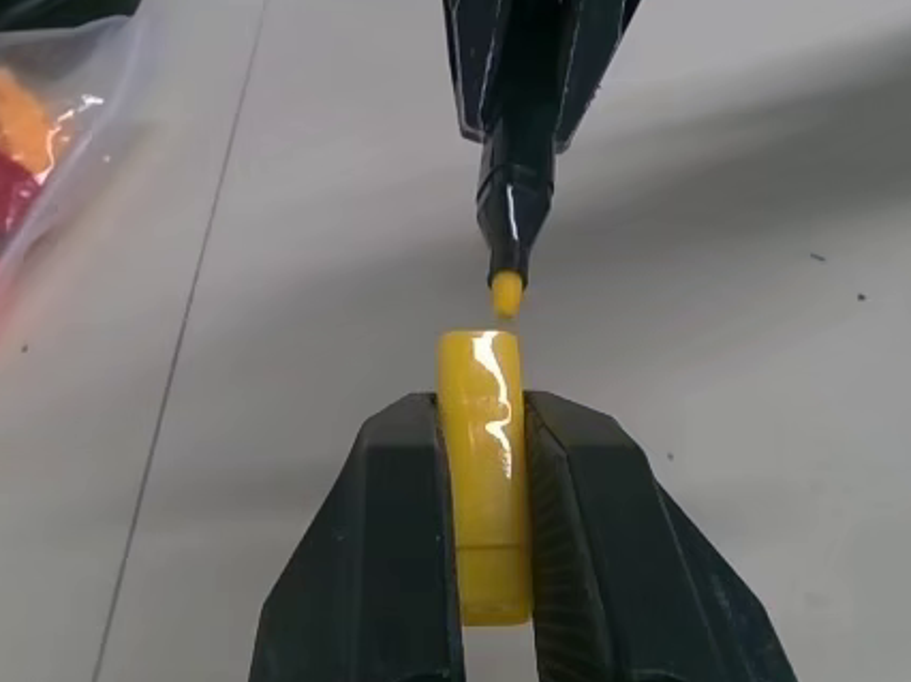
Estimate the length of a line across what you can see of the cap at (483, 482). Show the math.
Actual span: about 3.2 cm
Opposite edges: (476, 331), (491, 625)
Apparent span = sqrt((491 - 476)^2 + (625 - 331)^2) = 294 px
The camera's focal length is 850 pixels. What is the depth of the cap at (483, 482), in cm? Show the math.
Distance from the camera = focal length * actual span / apparent span = 850 * 3.2 / 294 = 9.3 cm
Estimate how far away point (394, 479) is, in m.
0.076
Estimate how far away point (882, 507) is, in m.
0.188
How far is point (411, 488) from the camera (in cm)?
7.4
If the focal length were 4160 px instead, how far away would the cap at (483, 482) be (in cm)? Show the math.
Distance from the camera = focal length * actual span / apparent span = 4160 * 3.2 / 294 = 45.3 cm
